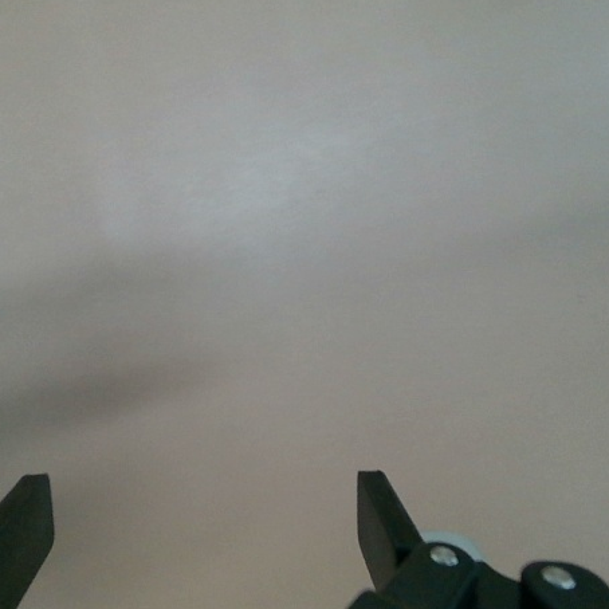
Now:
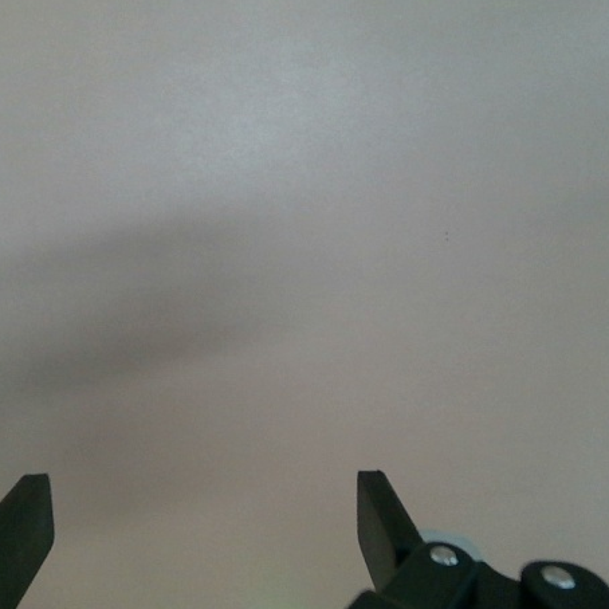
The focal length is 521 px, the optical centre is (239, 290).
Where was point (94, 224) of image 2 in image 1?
[226, 302]
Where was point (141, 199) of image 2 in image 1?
[275, 275]
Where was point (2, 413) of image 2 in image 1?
[123, 507]
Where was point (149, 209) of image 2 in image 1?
[283, 285]
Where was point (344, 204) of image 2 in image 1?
[475, 272]
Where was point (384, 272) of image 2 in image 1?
[516, 340]
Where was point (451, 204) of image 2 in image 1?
[579, 268]
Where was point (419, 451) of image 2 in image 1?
[556, 525]
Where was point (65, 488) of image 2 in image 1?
[188, 587]
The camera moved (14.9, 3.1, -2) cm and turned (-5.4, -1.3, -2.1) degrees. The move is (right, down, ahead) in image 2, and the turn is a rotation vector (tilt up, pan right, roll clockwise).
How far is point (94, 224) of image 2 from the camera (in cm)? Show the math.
Same point in image 1: (226, 302)
Lens distortion: small
Without the rotation = (226, 302) rotated by (5.4, 1.3, 2.1) degrees = (238, 253)
Shift in x = 238 - 94 = 144 px
Pixels from centre = 238 - 239 = -1 px
Depth = (focal length * move right - pixels from centre * move ahead) / shift = (521 * 14.9 - (-1) * (-2)) / 144 = (7762.9 - 2) / 144 = 7760.9 / 144 = 53.9 cm
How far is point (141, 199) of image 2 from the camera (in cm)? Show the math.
Same point in image 1: (275, 275)
Lens distortion: small
Without the rotation = (275, 275) rotated by (5.4, 1.3, 2.1) degrees = (289, 227)
Shift in x = 289 - 141 = 148 px
Pixels from centre = 289 - 239 = 50 px
Depth = (focal length * move right - pixels from centre * move ahead) / shift = (521 * 14.9 - 50 * (-2)) / 148 = (7762.9 - (-100)) / 148 = 7862.9 / 148 = 53.1 cm
